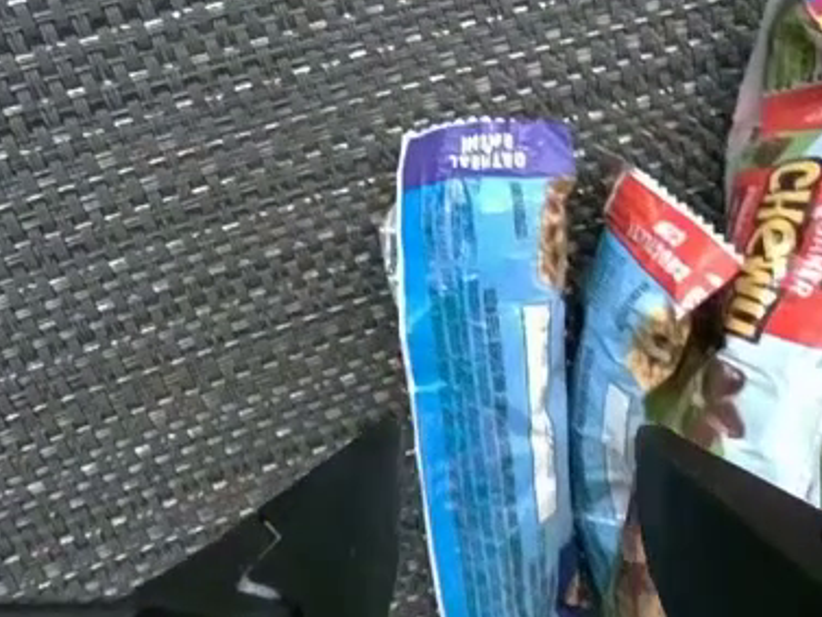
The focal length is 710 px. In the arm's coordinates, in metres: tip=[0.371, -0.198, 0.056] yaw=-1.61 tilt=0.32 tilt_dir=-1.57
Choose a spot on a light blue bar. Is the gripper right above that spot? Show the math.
Light blue bar: at (482, 456)
Going straight down, the gripper lands at: (477, 404)
Error right in the image ≈ 0.001 m
Error up in the image ≈ -0.011 m
Image right, in the arm's axes = (cos(yaw), sin(yaw)) = (cos(-1.61), sin(-1.61)) = (-0.039, -0.999)
Image up, in the arm's axes = (-sin(yaw), cos(yaw)) = (0.999, -0.039)
Move = error right × image right + error up × image up = 0.001 × (-0.039, -0.999) + (-0.011) × (0.999, -0.039) = (-0.011, -0.001) m
Goal = tip + move = (0.371, -0.198) + (-0.011, -0.001) = (0.360, -0.199) m
Distance to move = √((-0.011)² + (-0.001)²) = 0.011 m
Lined up (within 0.02 m)? 0.011 < 0.02, so yes
